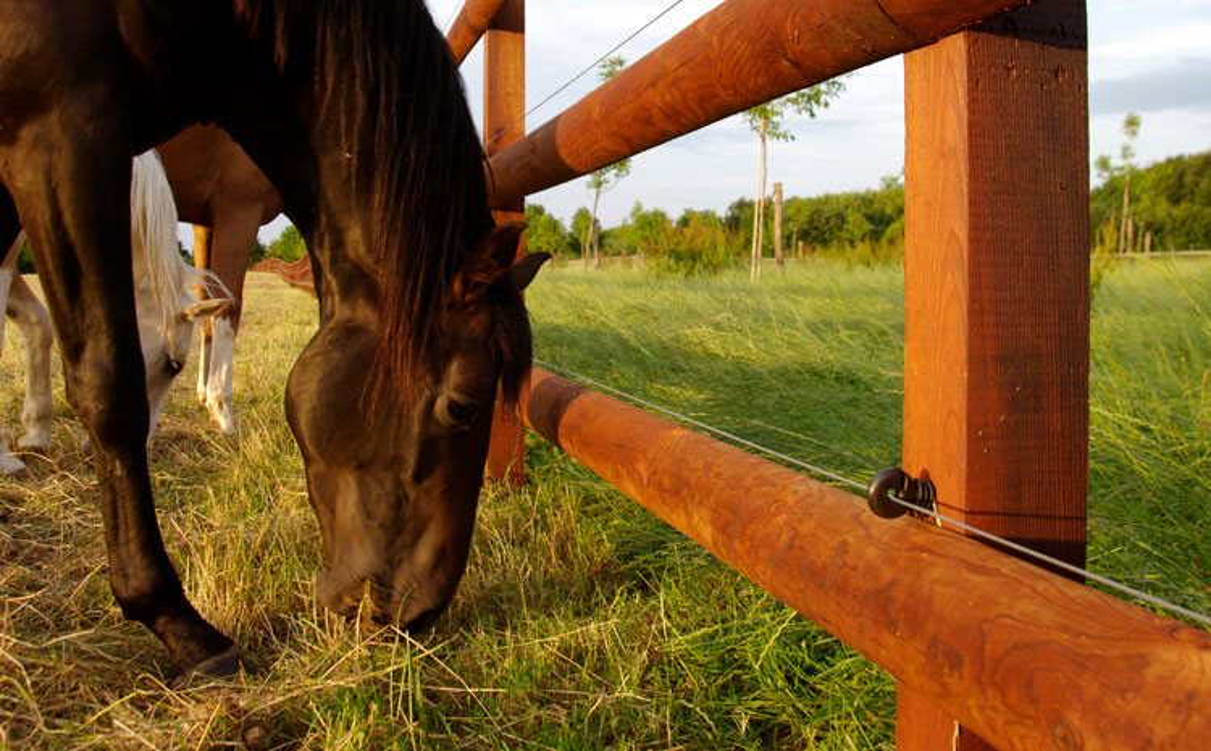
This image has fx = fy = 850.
**Question:** Measure the width of the black insulator @ (901,491) from the image. Give it in centimetres. Roughly is fine. Leave out the unit.
**Answer:** 4

